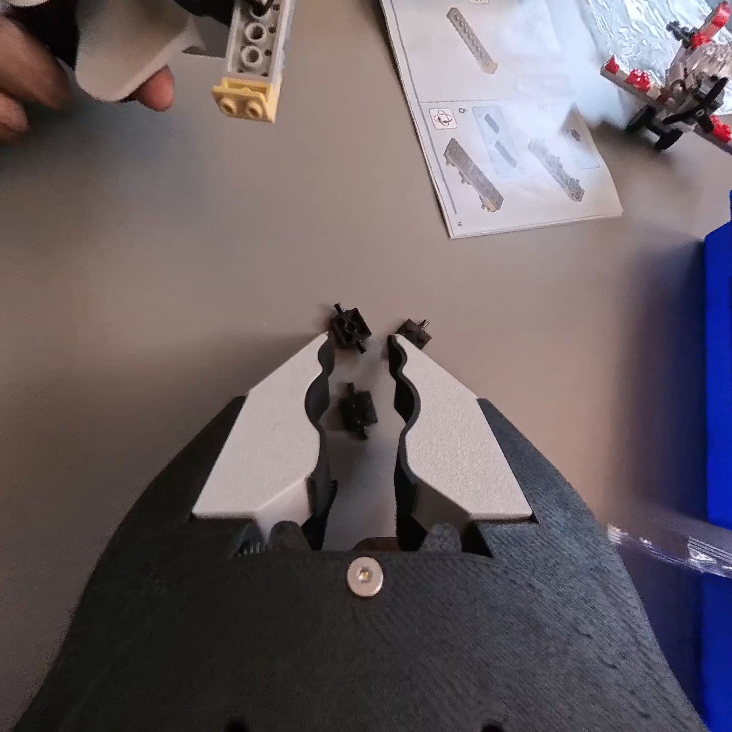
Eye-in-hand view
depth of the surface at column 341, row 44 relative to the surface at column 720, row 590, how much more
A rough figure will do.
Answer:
5 cm
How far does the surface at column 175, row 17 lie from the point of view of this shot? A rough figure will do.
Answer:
11 cm
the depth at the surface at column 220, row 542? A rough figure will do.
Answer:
6 cm
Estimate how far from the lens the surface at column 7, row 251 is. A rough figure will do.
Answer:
14 cm
